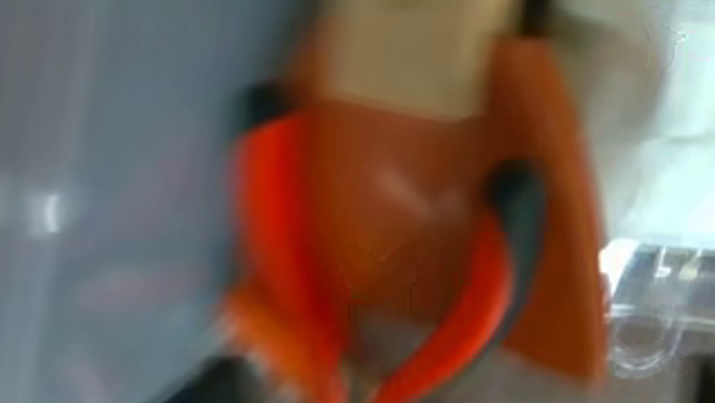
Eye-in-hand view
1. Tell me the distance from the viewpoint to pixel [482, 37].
6 in.
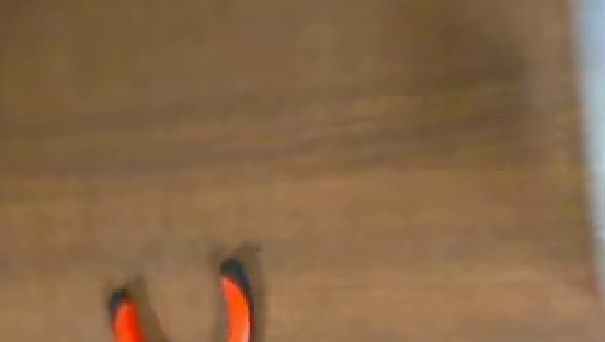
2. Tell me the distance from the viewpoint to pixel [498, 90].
14 in.
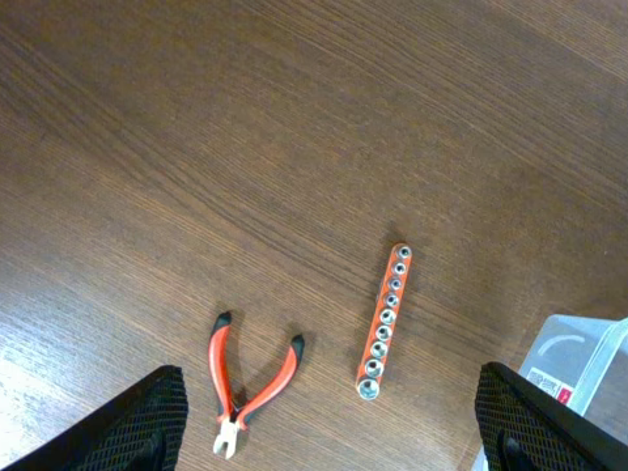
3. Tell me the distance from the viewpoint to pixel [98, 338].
14 in.
